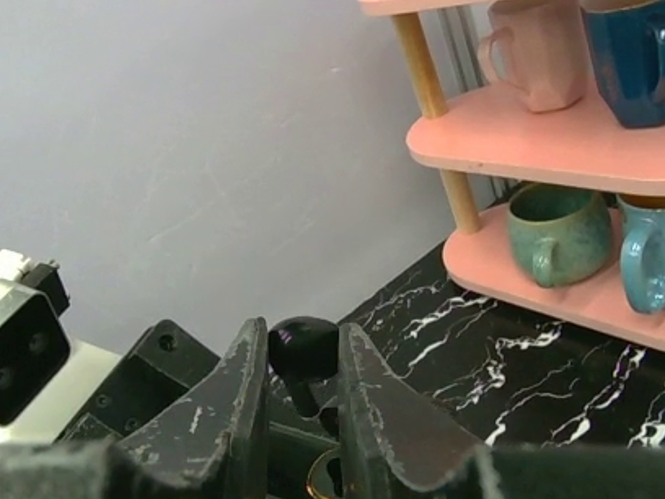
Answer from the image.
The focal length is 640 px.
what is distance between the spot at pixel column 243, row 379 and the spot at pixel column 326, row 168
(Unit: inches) 28.5 in
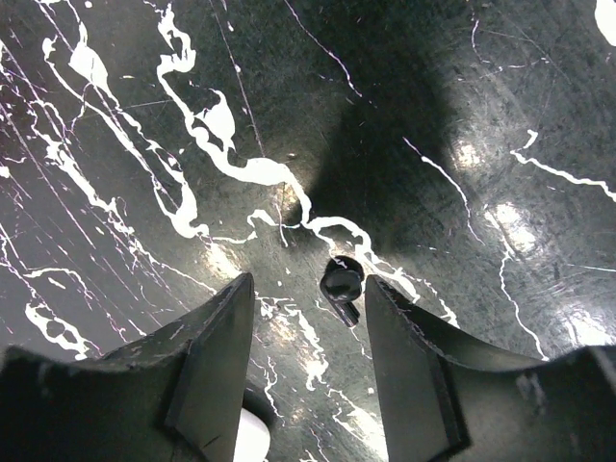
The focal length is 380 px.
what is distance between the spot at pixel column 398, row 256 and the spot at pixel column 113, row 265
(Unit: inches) 5.8 in
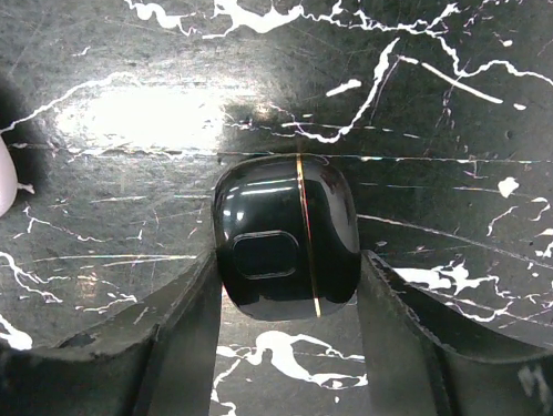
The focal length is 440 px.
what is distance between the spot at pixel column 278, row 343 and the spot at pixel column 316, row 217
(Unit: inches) 2.5 in
